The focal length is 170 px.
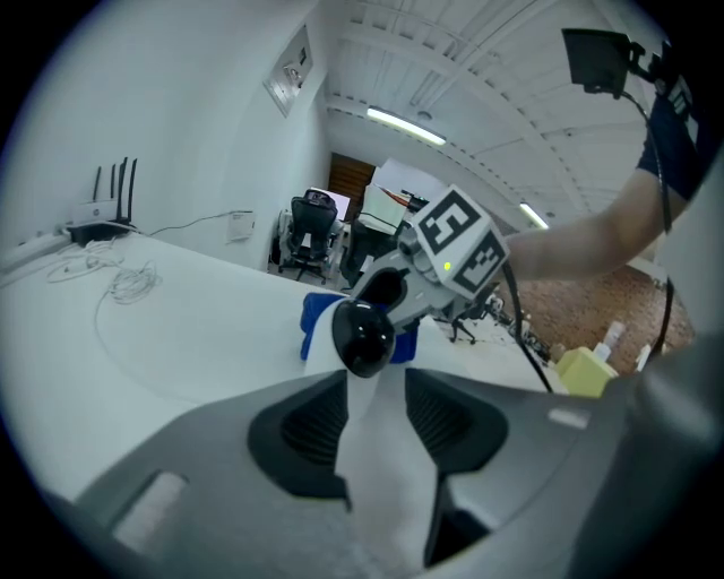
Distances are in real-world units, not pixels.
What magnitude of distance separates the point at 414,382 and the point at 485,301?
6.725 feet

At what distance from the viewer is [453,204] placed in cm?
11.2

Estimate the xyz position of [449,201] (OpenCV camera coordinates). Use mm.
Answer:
(61, -66, 115)

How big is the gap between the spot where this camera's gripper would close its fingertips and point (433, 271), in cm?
9.4

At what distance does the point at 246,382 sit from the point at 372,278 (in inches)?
7.26

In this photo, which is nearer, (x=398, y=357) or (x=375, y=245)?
(x=398, y=357)

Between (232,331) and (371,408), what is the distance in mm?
196

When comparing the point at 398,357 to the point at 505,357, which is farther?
the point at 505,357

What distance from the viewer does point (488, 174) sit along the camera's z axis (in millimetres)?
2708

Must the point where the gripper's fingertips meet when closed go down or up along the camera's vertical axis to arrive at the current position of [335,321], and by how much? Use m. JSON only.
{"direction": "up", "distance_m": 0.030}

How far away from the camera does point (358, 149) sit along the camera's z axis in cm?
323.3

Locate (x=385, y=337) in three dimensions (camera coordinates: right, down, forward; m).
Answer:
(0.011, 0.034, 0.115)

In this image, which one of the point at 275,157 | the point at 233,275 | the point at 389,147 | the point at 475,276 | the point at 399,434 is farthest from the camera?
the point at 389,147

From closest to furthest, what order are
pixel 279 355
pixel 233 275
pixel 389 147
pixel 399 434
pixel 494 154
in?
pixel 399 434 < pixel 279 355 < pixel 233 275 < pixel 494 154 < pixel 389 147

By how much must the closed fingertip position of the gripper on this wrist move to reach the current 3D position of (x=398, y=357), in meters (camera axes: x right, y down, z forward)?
(0.034, 0.044, 0.117)

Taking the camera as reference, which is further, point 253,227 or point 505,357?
point 505,357

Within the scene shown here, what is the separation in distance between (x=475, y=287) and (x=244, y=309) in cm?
30.2

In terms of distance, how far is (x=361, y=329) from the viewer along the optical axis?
109 millimetres

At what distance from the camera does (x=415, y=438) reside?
13.9cm

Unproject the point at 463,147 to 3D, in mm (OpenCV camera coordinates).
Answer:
(1705, -2553, 2324)

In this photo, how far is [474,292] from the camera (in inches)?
5.27

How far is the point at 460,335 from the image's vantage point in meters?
2.049

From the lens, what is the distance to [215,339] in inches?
6.31

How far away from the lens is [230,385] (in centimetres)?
12.5

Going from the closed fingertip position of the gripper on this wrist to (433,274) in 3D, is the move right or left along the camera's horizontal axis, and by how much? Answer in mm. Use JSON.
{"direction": "right", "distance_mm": 51}

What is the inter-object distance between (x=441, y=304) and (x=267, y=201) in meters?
1.659

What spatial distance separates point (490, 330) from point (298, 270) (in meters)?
3.200
